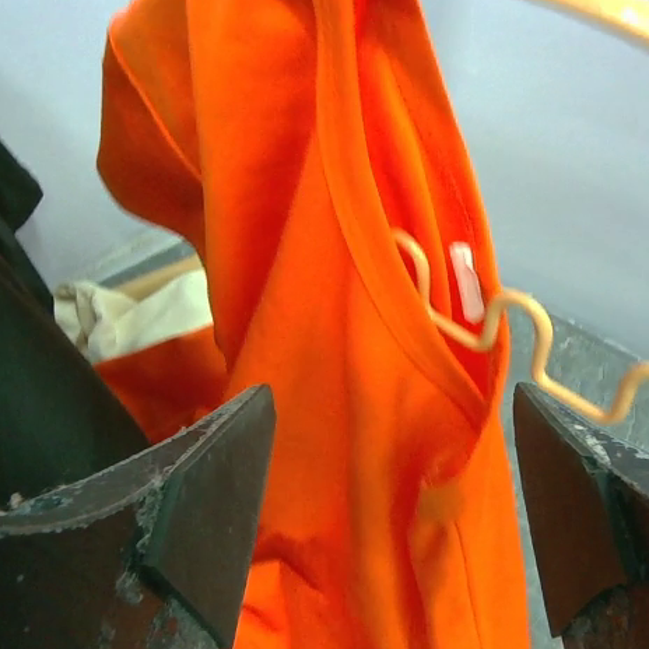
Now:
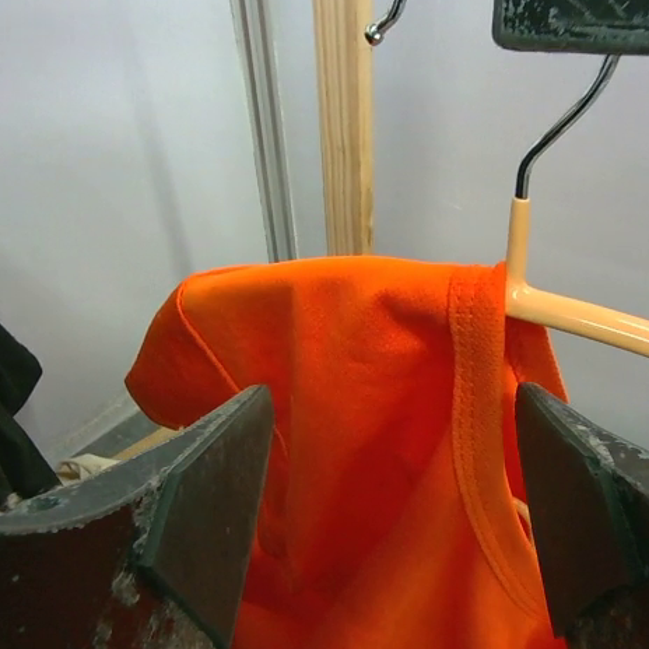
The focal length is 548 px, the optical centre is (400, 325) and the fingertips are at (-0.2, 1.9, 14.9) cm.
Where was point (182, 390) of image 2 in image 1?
[131, 155]
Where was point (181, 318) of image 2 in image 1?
[116, 56]
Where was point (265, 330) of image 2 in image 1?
[178, 49]
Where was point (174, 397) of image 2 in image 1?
[127, 167]
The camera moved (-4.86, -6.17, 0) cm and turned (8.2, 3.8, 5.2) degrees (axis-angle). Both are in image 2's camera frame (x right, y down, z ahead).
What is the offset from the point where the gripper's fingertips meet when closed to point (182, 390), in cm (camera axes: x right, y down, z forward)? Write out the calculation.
Same point in image 1: (131, 155)
Lens distortion: small
With the camera's turn undone = (131, 155) rotated by (-8.2, -3.8, -5.2) degrees = (82, 260)
Parallax in y = 260 - 390 = -130 px
Pixels from centre = 260 - 325 = -65 px
Depth = (focal length · move down - pixels from centre · move ahead) / parallax = (548 · (-6.17) - (-65) · 0) / (-130) = (-3381.16 - 0) / (-130) = -3381.16 / (-130) = 26.0 cm
Right of the camera = (x - centre x) · depth / focal length = (182 - 400) · 26.0 / 548 = -10.3 cm
Down from the camera = (y - centre y) · depth / focal length = (390 - 325) · 26.0 / 548 = 3.1 cm
Offset = (right, down, depth) - fingertips = (-10.3, 3.1, 26.0) - (-0.2, 1.9, 14.9) = (-10.1, 1.2, 11.1) cm
Between the fingers? no
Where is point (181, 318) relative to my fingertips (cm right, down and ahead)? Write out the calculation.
Same point in image 1: (116, 56)
Lens distortion: small
With the camera's turn undone = (116, 56) rotated by (-8.2, -3.8, -5.2) degrees = (66, 167)
Parallax in y = 167 - 318 = -151 px
Pixels from centre = 167 - 325 = -158 px
Depth = (focal length · move down - pixels from centre · move ahead) / parallax = (548 · (-6.17) - (-158) · 0) / (-151) = (-3381.16 - 0) / (-151) = -3381.16 / (-151) = 22.4 cm
Right of the camera = (x - centre x) · depth / focal length = (181 - 400) · 22.4 / 548 = -9.0 cm
Down from the camera = (y - centre y) · depth / focal length = (318 - 325) · 22.4 / 548 = -0.3 cm
Offset = (right, down, depth) - fingertips = (-9.0, -0.3, 22.4) - (-0.2, 1.9, 14.9) = (-8.8, -2.2, 7.5) cm
Between the fingers? no
